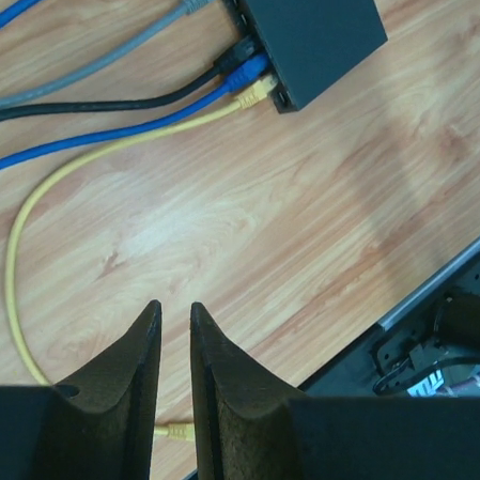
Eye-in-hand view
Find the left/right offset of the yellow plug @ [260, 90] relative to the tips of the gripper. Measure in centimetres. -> right by 5.9
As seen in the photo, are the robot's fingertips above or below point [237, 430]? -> above
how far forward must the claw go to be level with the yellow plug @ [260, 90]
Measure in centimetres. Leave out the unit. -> 20.4
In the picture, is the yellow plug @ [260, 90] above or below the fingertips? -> above
